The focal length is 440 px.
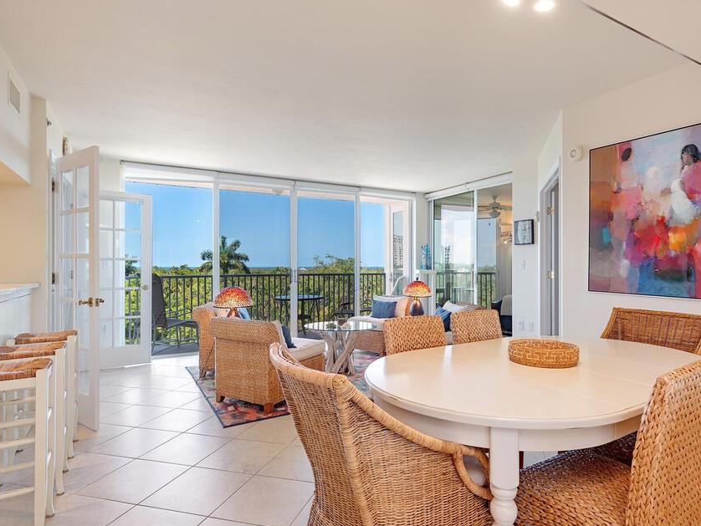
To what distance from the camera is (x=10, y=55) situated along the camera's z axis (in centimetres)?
282

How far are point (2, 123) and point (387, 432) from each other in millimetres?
2926

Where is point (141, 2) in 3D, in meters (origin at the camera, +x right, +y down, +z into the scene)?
(-0.98, -1.23, 2.20)

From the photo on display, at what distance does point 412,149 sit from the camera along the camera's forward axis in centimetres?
484

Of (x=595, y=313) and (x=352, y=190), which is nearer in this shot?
(x=595, y=313)

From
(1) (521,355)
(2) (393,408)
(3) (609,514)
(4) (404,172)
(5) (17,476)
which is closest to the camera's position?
(3) (609,514)

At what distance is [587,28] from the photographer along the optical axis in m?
2.25

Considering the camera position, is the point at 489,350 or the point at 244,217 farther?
the point at 244,217

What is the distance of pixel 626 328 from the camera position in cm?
256

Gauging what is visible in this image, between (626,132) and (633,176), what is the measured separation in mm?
332

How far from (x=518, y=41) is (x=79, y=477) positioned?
11.0ft

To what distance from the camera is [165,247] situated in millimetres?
6168

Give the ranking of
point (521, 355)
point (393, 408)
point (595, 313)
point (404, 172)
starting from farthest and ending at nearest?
point (404, 172), point (595, 313), point (521, 355), point (393, 408)

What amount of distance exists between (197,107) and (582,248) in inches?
126

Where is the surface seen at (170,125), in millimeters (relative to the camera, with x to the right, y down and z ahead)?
(-1602, -1227, 4125)

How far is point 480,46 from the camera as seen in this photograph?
8.12 ft

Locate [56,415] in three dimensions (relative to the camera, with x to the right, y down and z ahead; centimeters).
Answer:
(-140, 73, 222)

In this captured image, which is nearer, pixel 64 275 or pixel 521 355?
pixel 521 355

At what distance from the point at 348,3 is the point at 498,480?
210 cm

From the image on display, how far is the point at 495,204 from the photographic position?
6439 mm

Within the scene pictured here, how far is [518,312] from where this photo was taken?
5508 millimetres

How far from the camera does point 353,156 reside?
519 cm

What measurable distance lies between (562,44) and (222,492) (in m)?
3.01
